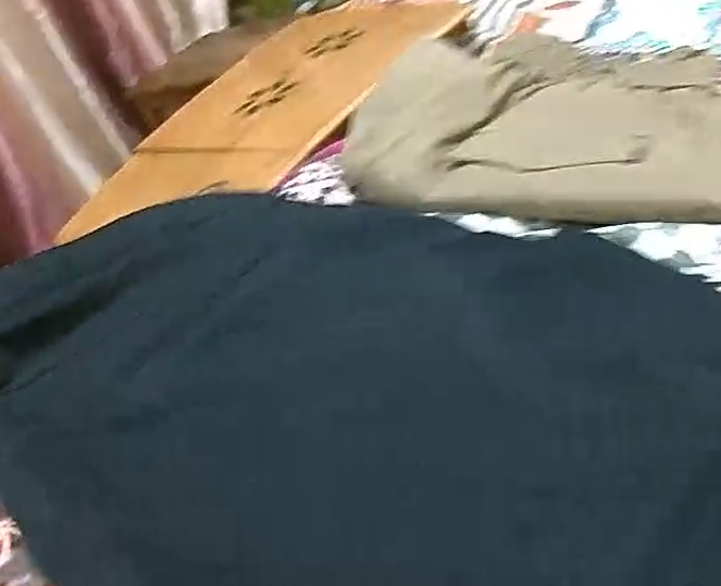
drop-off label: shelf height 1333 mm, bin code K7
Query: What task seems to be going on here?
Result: Clothes seem to be getting laid out or folded on a bed.
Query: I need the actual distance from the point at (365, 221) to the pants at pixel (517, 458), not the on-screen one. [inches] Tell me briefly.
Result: Straight line: 6.5 inches.
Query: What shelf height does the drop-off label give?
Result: 1333 mm
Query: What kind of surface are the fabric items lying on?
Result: A bed with a patterned cover
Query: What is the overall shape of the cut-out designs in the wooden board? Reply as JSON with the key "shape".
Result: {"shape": "flower"}
